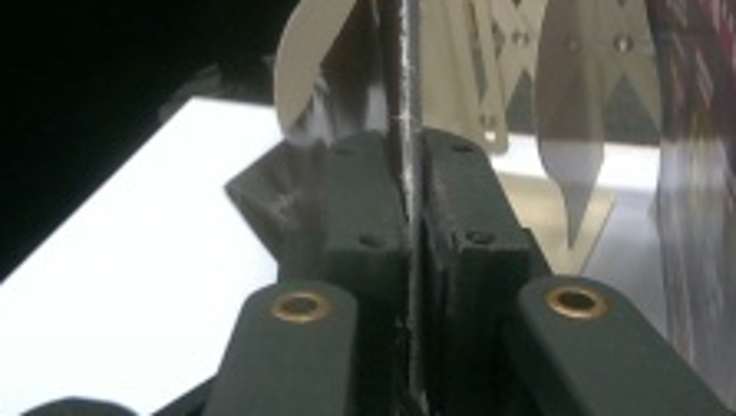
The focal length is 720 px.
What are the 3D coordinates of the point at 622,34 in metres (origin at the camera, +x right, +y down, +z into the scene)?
(0.122, -0.084, 0.344)

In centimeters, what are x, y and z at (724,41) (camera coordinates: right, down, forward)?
(9.3, -4.4, 18.8)

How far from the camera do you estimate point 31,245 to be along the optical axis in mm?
1367

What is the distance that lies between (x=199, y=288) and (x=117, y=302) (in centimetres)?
5.5

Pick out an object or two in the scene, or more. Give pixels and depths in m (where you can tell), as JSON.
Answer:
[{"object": "magazine", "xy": [397, 24]}, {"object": "rack", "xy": [506, 24], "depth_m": 0.368}]

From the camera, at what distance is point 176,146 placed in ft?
1.79

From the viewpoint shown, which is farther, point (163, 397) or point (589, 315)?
point (163, 397)

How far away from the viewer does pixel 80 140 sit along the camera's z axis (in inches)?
56.14

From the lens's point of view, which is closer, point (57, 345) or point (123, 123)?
point (57, 345)

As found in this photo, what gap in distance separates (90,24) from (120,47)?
0.09m

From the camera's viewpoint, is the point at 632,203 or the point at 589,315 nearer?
the point at 589,315

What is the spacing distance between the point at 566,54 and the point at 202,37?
1.44 meters

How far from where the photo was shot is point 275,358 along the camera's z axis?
0.209 ft

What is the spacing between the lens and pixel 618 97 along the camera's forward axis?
381 millimetres

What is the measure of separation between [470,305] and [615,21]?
299 millimetres

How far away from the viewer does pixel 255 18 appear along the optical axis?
62.52 inches

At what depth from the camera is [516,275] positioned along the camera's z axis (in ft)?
0.26

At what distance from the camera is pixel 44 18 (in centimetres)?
129.2
